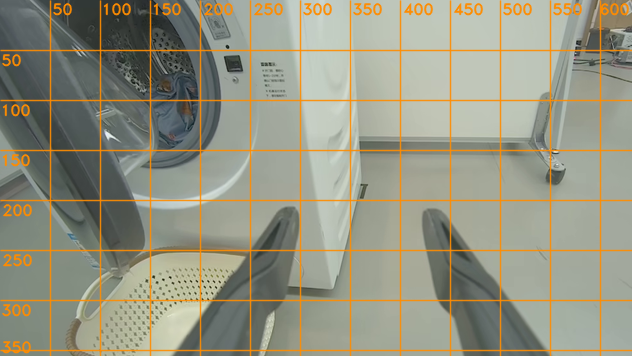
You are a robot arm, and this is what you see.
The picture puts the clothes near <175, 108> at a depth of 576 millimeters.
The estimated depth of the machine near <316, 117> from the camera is 499 millimeters.
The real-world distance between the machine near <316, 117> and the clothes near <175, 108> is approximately 258 millimeters.
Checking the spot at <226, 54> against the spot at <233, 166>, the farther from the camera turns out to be the spot at <233, 166>.
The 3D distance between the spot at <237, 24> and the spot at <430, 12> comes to 688 millimeters.
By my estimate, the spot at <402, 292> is 636 millimeters from the camera.
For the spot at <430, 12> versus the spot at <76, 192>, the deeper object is the spot at <430, 12>.
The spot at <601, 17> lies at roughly 2244 millimeters from the camera.
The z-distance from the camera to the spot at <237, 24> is 407 millimeters.
